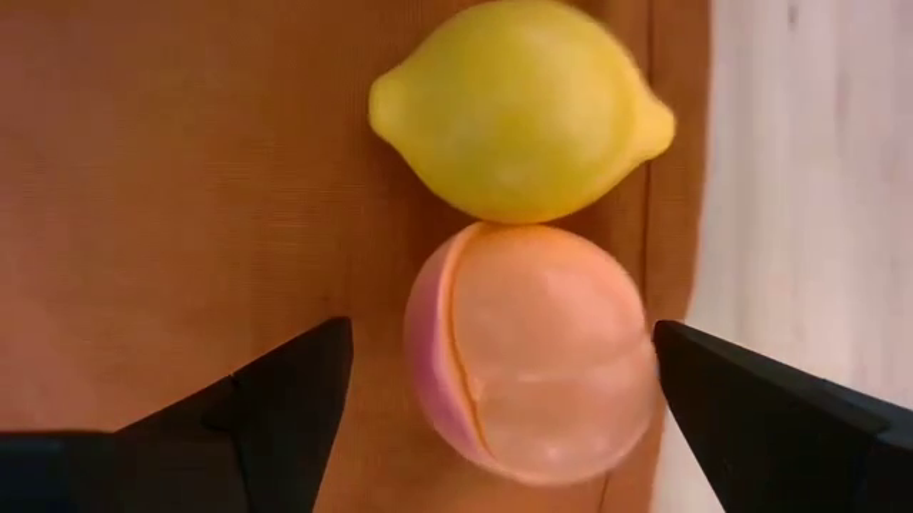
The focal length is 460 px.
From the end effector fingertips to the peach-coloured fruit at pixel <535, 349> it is 2.1 cm.
